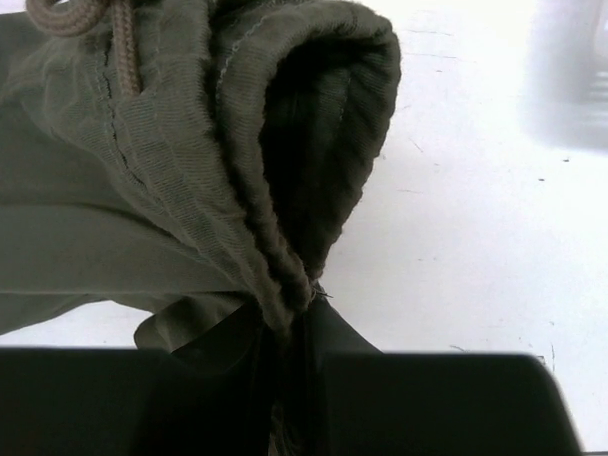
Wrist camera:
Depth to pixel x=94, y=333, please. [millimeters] 319
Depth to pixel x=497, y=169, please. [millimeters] 297
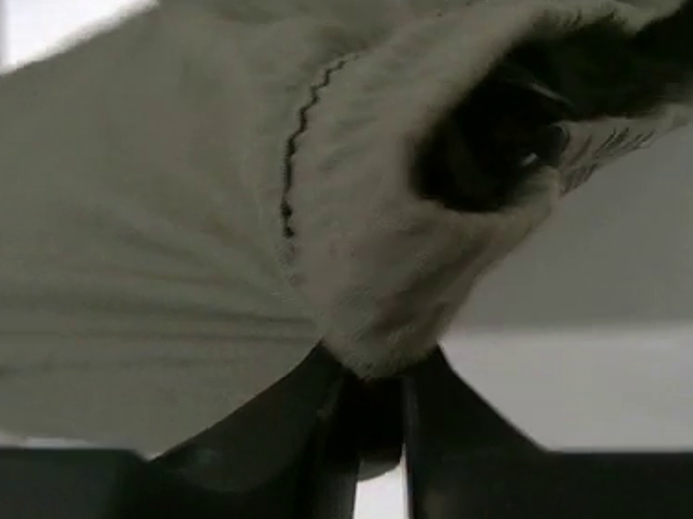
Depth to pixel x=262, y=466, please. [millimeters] 73
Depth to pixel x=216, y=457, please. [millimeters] 77
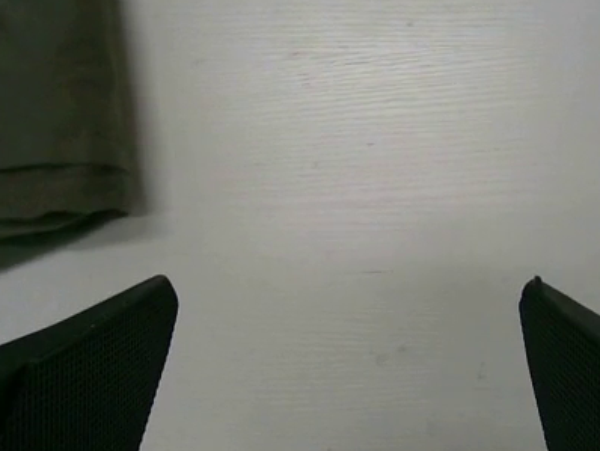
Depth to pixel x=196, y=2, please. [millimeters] 398
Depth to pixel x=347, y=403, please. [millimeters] 374
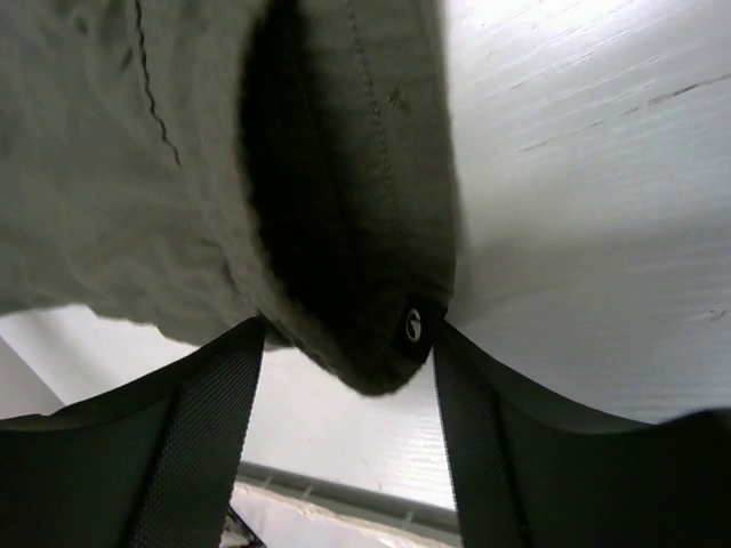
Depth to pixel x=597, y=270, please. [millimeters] 109
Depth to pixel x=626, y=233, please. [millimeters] 100
